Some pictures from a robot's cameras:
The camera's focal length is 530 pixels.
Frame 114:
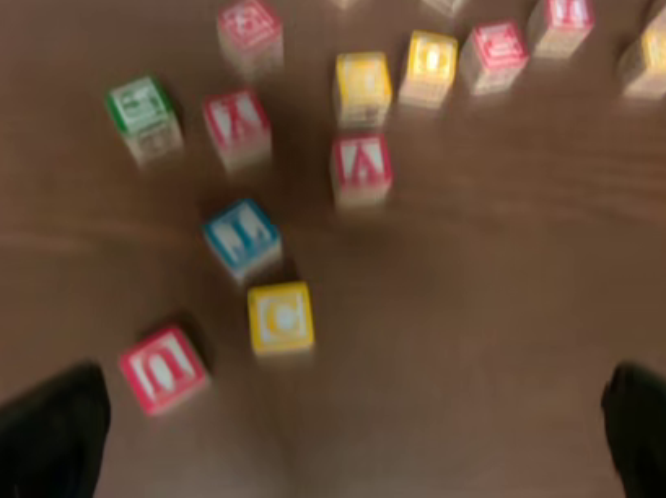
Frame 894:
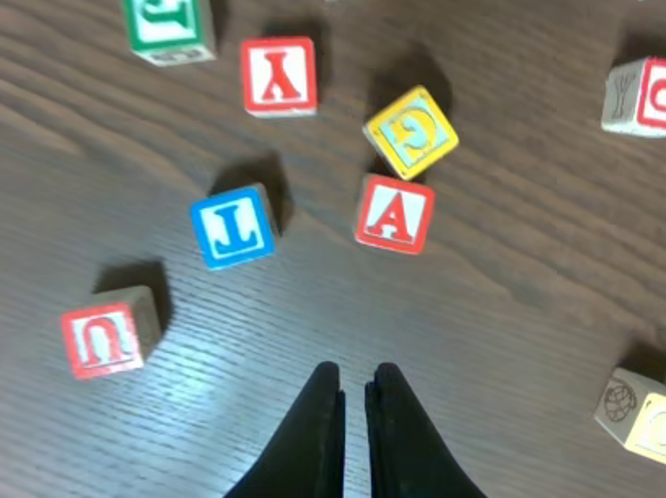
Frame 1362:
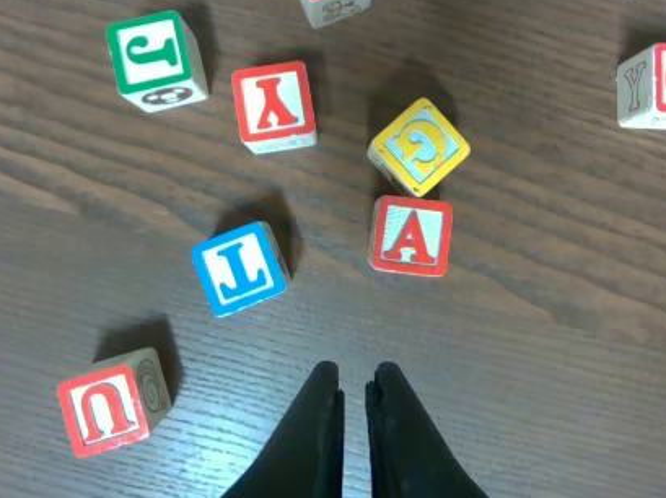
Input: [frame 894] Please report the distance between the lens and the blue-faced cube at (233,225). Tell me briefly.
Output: 22.7 cm or so.
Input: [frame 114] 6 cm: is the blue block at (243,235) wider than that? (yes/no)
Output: No
